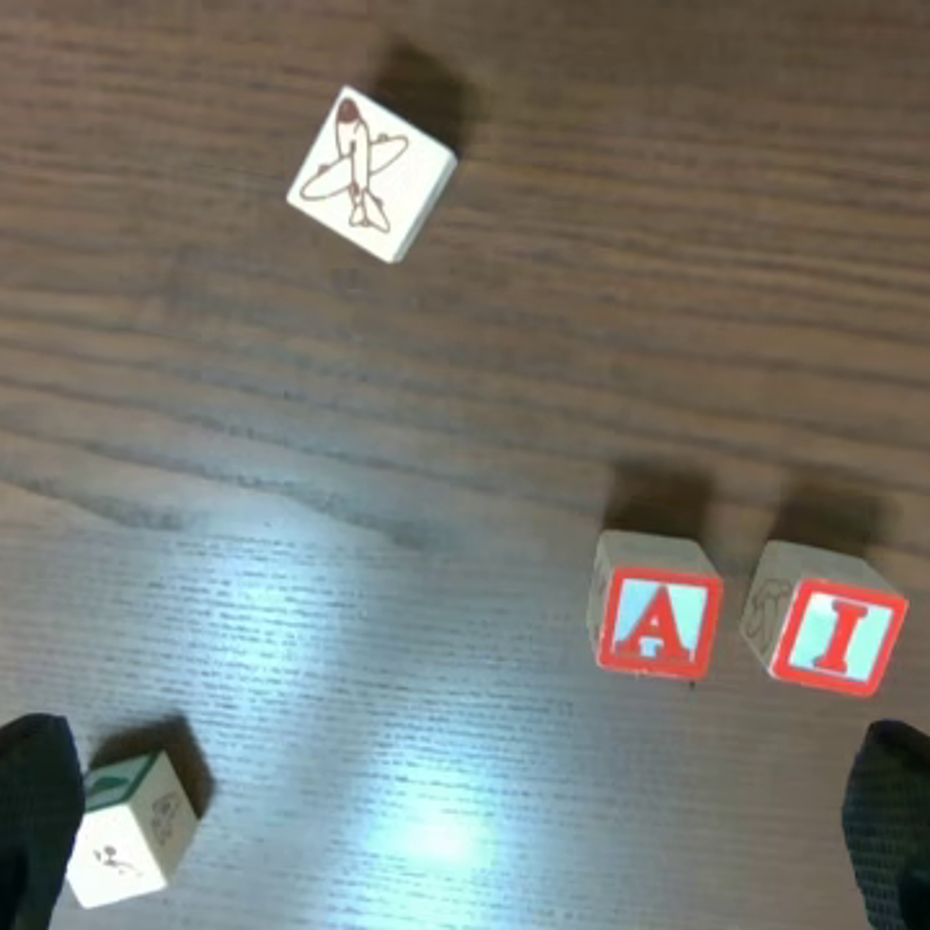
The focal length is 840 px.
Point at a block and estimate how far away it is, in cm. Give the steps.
Position in the image: (378, 169)
Opposite edges: (315, 143), (428, 210)
Size in the image = √((428 - 315)² + (210 - 143)²) = 131 px
True size ≈ 3.1 cm
Distance = focal length · true size / size in the image = 840 · 3.1 / 131 = 19.9 cm
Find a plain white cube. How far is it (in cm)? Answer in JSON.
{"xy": [135, 827], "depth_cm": 24.7}
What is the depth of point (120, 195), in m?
0.232
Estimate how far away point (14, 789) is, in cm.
8.5
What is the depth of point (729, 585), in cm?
25.1
